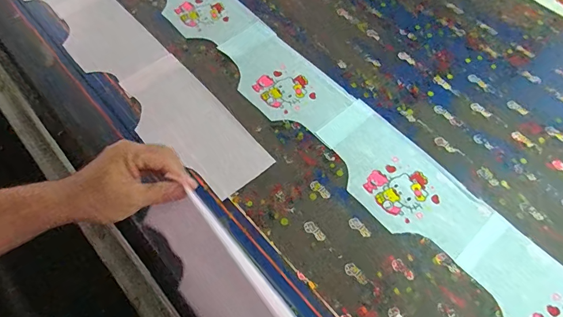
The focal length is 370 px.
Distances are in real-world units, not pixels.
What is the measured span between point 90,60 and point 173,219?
431 mm

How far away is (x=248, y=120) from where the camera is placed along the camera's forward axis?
59.4 centimetres

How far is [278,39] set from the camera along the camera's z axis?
2.223 ft

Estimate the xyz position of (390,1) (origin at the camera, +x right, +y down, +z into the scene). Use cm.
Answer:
(21.8, -31.4, 73.9)

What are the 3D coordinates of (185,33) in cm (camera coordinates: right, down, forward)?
(-18.0, -23.3, 67.6)

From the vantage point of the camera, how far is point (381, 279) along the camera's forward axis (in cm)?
48.5

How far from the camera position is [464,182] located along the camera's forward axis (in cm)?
55.4

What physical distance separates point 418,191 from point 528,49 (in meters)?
0.382

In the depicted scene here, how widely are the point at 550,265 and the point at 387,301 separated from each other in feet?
0.751

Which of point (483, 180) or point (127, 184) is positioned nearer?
point (127, 184)

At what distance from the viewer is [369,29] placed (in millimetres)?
699

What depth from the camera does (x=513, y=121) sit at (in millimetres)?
611

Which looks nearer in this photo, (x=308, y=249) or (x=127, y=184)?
(x=127, y=184)

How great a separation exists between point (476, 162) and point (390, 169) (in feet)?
0.446

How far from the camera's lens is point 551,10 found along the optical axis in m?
0.746

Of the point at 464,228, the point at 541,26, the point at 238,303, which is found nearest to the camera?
the point at 238,303

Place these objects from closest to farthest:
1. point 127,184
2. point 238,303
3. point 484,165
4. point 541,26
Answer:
point 127,184 → point 238,303 → point 484,165 → point 541,26

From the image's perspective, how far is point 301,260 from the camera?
0.493m

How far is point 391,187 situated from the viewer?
1.792 ft

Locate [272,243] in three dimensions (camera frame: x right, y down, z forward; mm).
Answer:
(-13, 116, 503)

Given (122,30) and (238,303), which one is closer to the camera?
(238,303)

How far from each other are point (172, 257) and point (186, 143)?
0.605ft

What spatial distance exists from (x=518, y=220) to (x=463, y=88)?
9.33 inches
